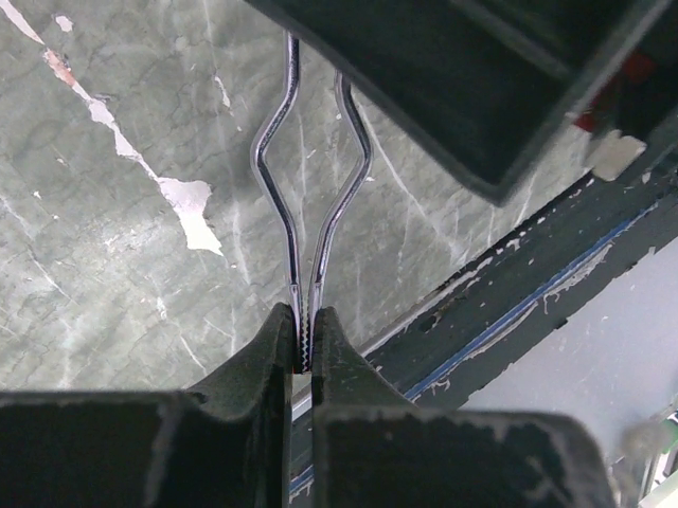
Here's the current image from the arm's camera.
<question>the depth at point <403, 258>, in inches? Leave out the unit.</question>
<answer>9.3</answer>
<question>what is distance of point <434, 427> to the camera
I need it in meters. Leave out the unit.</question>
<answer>0.033</answer>
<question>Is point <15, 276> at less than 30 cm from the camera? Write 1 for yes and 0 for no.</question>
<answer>1</answer>
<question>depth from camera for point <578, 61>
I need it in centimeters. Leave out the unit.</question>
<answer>6.6</answer>
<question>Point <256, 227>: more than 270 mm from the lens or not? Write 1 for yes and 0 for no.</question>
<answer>0</answer>
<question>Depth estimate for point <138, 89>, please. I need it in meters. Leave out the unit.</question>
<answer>0.141</answer>
